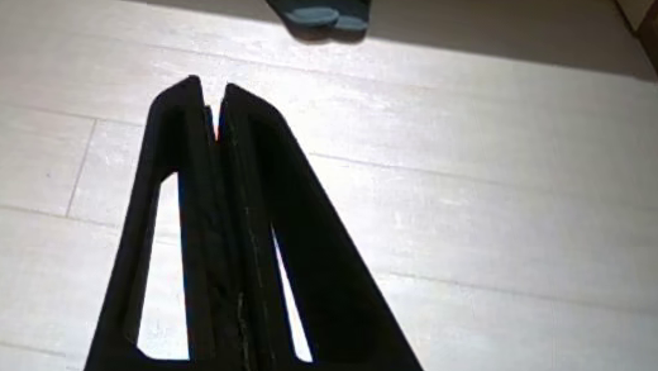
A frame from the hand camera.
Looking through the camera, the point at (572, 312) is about 1061 millimeters away.
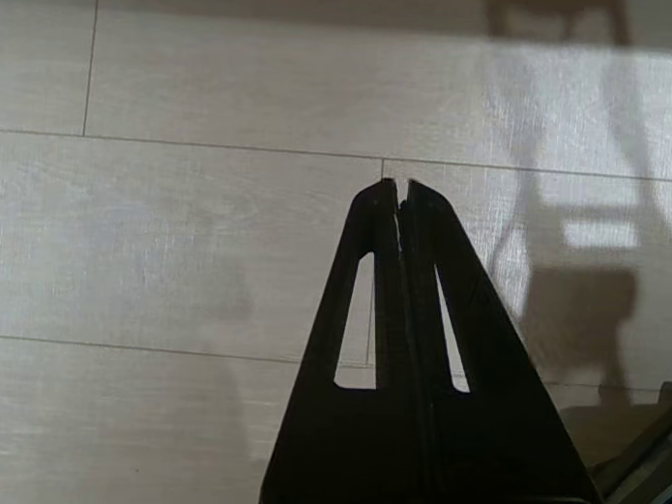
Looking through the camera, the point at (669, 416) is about 414 millimeters away.
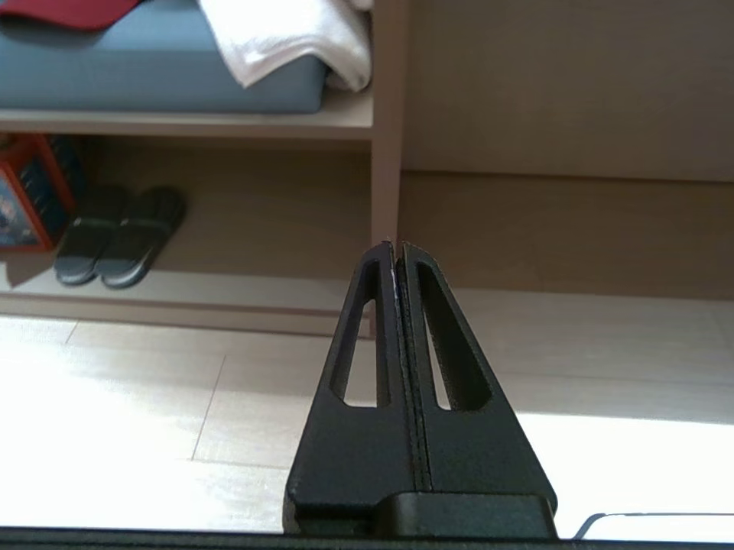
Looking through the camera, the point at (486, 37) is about 1028 millimeters away.
